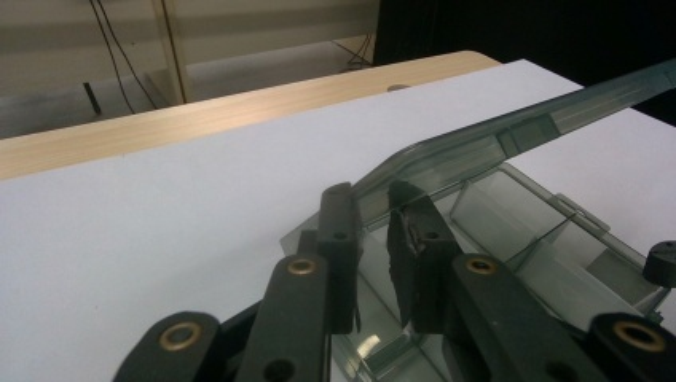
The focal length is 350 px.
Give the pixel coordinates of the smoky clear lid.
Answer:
(509, 132)

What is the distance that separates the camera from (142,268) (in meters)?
0.224

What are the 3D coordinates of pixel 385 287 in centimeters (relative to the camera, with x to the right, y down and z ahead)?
(2.9, 6.1, 21.8)

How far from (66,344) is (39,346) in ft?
0.042

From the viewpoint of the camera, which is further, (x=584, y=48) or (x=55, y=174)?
(x=584, y=48)

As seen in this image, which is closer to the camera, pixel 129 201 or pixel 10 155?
pixel 129 201

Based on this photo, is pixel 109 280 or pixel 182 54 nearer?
pixel 109 280

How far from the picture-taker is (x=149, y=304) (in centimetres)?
20.6

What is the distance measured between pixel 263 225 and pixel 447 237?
200mm

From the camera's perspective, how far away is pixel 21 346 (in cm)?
18.3

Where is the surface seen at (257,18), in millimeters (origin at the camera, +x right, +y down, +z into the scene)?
(-332, -711, 1412)

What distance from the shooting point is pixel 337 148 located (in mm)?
341

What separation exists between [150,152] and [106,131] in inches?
3.77

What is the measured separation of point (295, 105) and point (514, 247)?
0.303m

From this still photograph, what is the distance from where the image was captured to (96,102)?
152.7 centimetres

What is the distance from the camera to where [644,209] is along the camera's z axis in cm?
32.2

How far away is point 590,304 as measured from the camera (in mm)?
206

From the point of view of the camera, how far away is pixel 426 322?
3.17 inches
